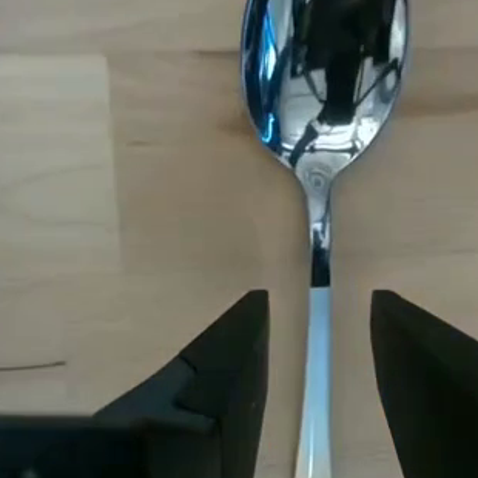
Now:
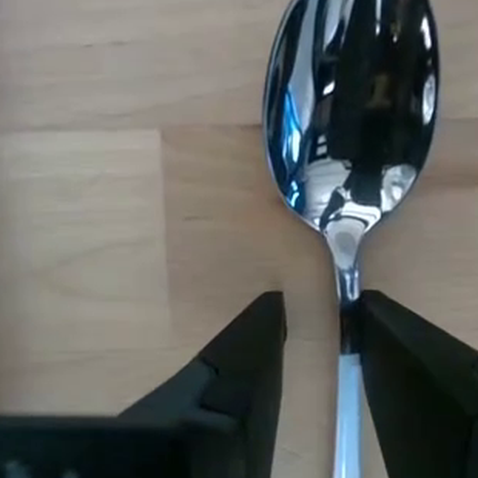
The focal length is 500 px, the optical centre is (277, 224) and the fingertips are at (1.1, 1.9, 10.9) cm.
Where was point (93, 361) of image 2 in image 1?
[41, 287]
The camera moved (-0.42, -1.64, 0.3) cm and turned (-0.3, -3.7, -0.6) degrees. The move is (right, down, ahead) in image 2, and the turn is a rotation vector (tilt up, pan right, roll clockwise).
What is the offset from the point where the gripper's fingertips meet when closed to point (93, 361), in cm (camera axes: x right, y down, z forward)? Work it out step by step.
In image 1: (41, 287)
Lens distortion: small
Without the rotation = (41, 287) rotated by (0.3, 3.7, 0.6) degrees = (79, 280)
Parallax in y = 280 - 361 = -81 px
Pixels from centre = 280 - 224 = 56 px
Depth = (focal length · move down - pixels from centre · move ahead) / parallax = (500 · (-1.64) - 56 · 0.3) / (-81) = (-820 - 16.8) / (-81) = -836.8 / (-81) = 10.3 cm
Right of the camera = (x - centre x) · depth / focal length = (93 - 277) · 10.3 / 500 = -3.8 cm
Down from the camera = (y - centre y) · depth / focal length = (361 - 224) · 10.3 / 500 = 2.8 cm
Offset = (right, down, depth) - fingertips = (-3.8, 2.8, 10.3) - (1.1, 1.9, 10.9) = (-4.9, 0.9, -0.6) cm
Between the fingers? maybe
